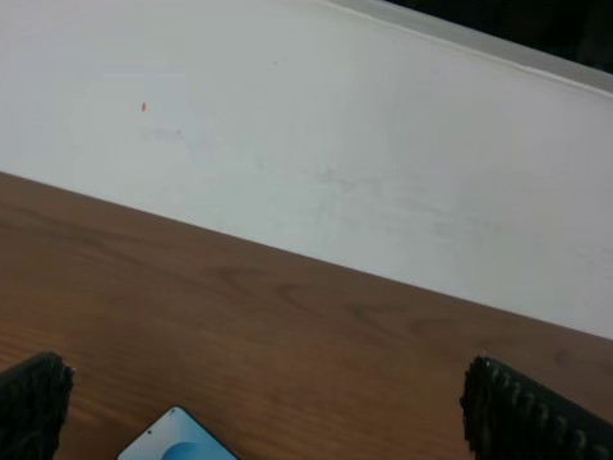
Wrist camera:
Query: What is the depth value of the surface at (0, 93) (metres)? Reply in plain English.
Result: Depth: 0.532m.
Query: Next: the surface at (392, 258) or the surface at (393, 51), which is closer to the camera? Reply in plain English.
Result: Looks like the surface at (393, 51).
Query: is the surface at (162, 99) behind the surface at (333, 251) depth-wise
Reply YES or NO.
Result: NO
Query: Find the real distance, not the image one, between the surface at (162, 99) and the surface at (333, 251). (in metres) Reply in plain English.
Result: Roughly 0.341m.
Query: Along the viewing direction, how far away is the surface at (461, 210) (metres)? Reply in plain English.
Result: Depth: 0.637m.
